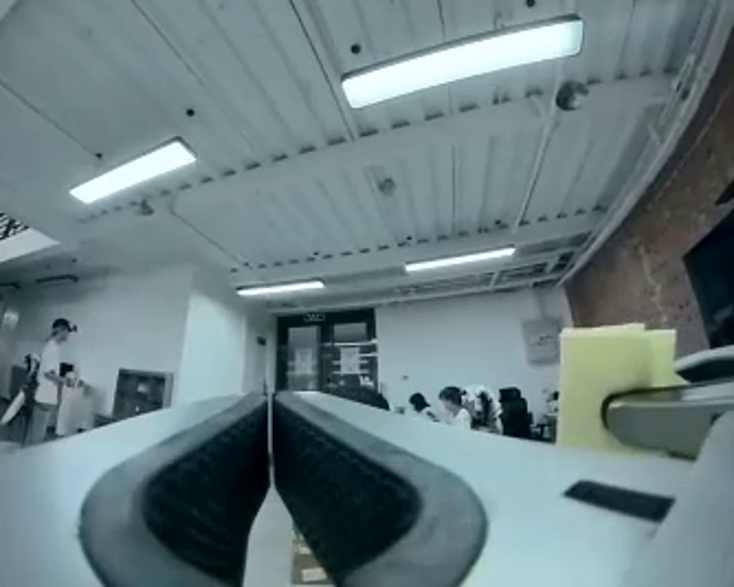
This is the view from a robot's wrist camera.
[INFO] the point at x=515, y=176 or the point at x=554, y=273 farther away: point at x=554, y=273
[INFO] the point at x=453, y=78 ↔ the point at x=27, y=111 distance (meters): 2.64
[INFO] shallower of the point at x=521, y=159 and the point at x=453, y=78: point at x=453, y=78
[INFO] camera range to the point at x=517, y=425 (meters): 4.44
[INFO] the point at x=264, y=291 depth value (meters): 3.99
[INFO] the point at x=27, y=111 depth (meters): 1.19
